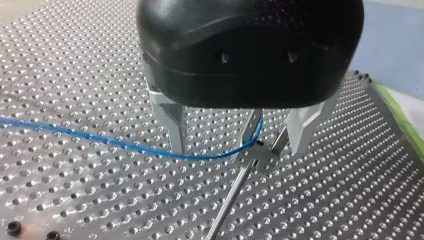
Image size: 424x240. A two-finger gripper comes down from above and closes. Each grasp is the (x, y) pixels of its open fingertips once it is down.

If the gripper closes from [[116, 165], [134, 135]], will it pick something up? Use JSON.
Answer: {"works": true}

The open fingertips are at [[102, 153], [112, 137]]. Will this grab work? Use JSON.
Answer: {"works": true}

